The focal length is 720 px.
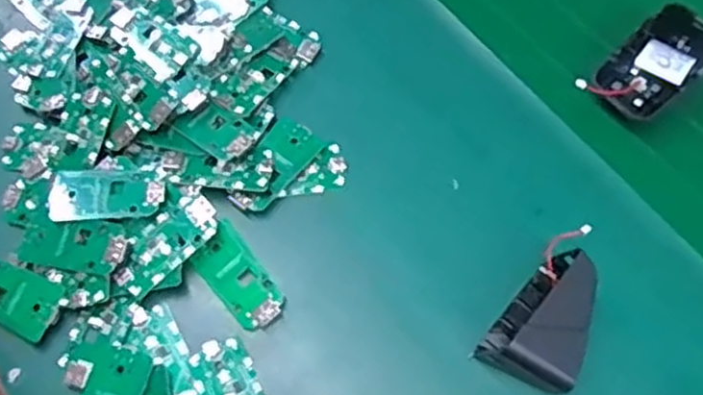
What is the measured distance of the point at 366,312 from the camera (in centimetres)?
39.0

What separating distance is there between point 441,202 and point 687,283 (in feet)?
0.45

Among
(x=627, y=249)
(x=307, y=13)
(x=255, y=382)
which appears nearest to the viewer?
(x=255, y=382)

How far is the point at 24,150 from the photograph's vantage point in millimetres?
425

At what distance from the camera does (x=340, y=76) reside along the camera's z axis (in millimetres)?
459

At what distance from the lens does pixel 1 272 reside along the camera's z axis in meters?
0.39

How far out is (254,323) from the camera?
389mm

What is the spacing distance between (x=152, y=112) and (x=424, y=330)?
0.20m

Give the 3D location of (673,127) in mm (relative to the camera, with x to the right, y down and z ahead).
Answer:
(191, -43, 447)

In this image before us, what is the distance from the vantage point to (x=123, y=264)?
38.6cm

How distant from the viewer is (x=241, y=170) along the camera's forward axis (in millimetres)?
412

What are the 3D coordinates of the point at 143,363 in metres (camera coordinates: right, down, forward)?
(-0.109, 0.087, 0.372)

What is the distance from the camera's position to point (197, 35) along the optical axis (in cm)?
44.3

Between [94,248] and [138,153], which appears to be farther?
[138,153]

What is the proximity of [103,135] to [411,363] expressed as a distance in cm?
21.8

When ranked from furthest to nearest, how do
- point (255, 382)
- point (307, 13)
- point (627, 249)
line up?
point (307, 13) > point (627, 249) > point (255, 382)

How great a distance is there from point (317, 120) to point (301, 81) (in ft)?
0.10

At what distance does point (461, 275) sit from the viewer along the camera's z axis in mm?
402

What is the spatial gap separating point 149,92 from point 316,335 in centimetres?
17.5

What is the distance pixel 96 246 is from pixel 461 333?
0.660ft

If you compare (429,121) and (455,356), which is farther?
(429,121)

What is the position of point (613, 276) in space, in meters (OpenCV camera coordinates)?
(0.139, 0.042, 0.405)

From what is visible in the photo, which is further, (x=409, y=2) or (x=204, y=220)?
(x=409, y=2)
